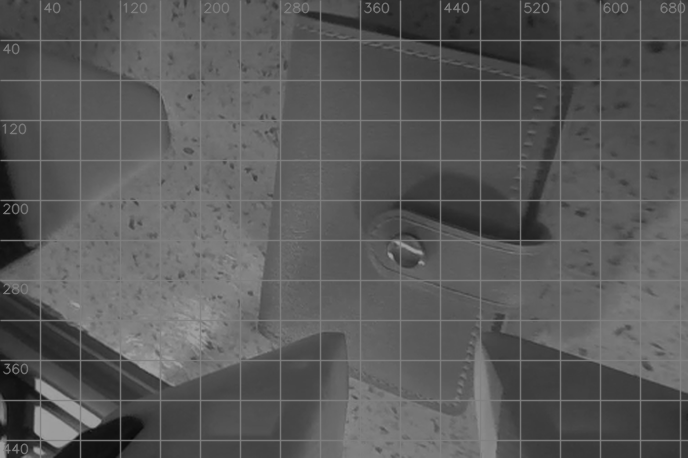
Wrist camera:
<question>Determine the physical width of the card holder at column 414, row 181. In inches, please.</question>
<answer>3.1</answer>
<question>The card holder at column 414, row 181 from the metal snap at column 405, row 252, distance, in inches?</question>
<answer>0.7</answer>
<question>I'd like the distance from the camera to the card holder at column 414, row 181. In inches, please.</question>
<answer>5.5</answer>
